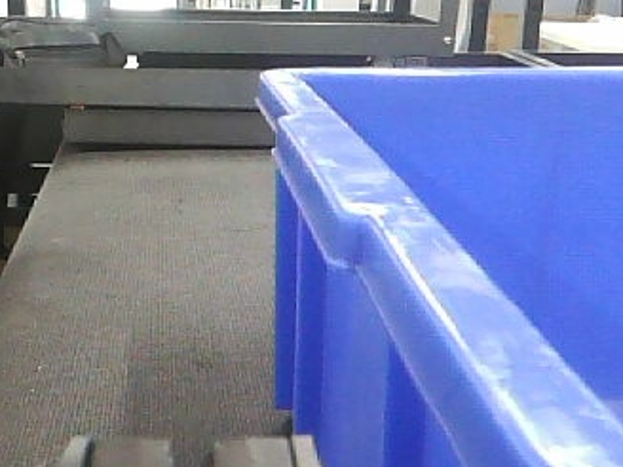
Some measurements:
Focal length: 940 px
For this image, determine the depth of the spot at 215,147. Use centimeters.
100.0 centimeters
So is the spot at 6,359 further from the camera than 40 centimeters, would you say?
Yes
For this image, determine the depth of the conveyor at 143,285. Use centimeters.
62.3 centimeters
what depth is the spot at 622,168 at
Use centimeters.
46.4 centimeters
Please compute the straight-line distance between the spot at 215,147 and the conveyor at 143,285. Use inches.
15.7 inches
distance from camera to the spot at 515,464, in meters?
0.121 meters
